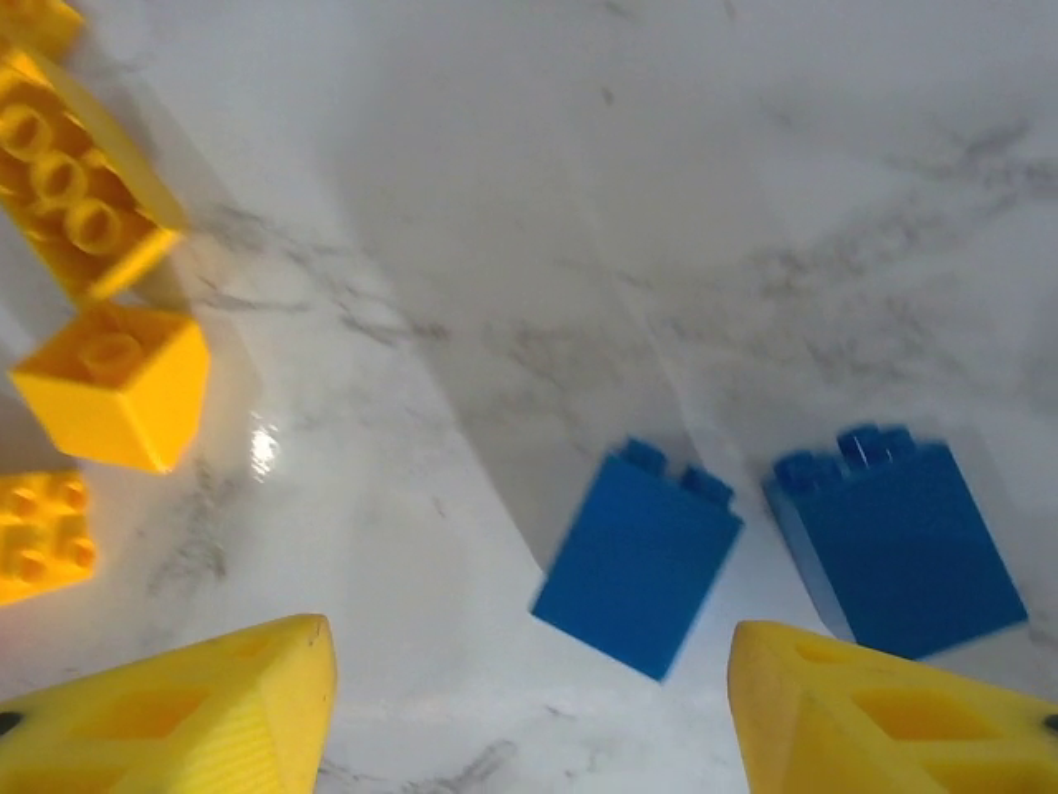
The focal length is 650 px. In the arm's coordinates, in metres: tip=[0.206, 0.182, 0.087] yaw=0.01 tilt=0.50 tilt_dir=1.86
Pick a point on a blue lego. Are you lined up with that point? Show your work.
Blue lego: pixel (645, 550)
Where the gripper would land: (565, 584)
Offset right in the picture ~ 0.017 m
Offset up in the picture ~ 0.008 m
Picture right, in the arm's axes = (cos(yaw), sin(yaw)) = (cos(0.01), sin(0.01)) = (1.000, 0.010)
Picture up, in the arm's axes = (-sin(yaw), cos(yaw)) = (-0.010, 1.000)
Move = offset right * picture right + offset up * picture up = 0.017 * (1.000, 0.010) + 0.008 * (-0.010, 1.000) = (0.017, 0.008) m
Target = tip + move = (0.206, 0.182) + (0.017, 0.008) = (0.223, 0.190) m
Length of the move = sqrt(0.017**2 + 0.008**2) = 0.019 m
Lined up (within 0.02 m)? 0.019 < 0.02, so yes
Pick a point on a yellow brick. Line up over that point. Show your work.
Yellow brick: pixel (116, 384)
Where the gripper would land: (565, 584)
Offset right in the picture ~ -0.107 m
Offset up in the picture ~ 0.043 m
Picture right, in the arm's axes = (cos(yaw), sin(yaw)) = (cos(0.01), sin(0.01)) = (1.000, 0.010)
Picture up, in the arm's axes = (-sin(yaw), cos(yaw)) = (-0.010, 1.000)
Move = offset right * picture right + offset up * picture up = -0.107 * (1.000, 0.010) + 0.043 * (-0.010, 1.000) = (-0.107, 0.042) m
Target = tip + move = (0.206, 0.182) + (-0.107, 0.042) = (0.099, 0.224) m
Length of the move = sqrt((-0.107)**2 + 0.042**2) = 0.115 m
Lined up to begin with (within 0.02 m)? 0.115 >= 0.02, so no
